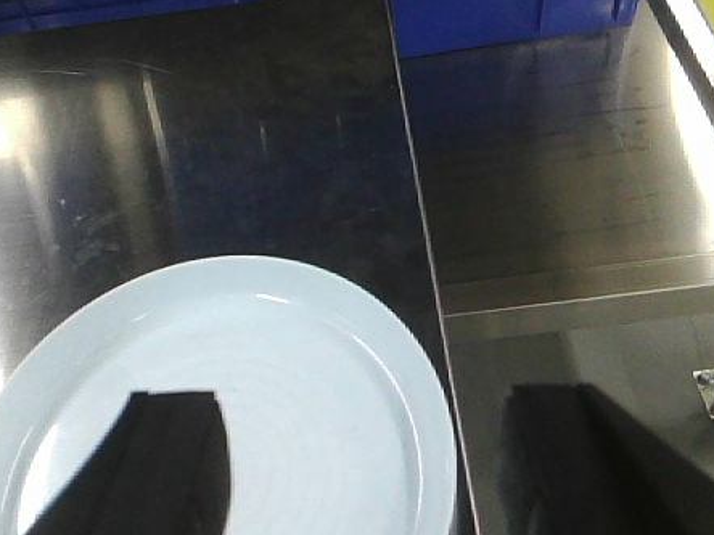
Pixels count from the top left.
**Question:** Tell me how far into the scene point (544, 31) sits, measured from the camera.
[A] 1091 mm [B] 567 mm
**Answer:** [A]

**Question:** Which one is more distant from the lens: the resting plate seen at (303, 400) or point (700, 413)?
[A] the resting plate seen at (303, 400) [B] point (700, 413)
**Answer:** [B]

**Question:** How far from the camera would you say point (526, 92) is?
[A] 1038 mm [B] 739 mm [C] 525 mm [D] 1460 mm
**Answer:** [A]

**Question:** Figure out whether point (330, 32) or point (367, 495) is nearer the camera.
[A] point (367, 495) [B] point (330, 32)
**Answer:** [A]

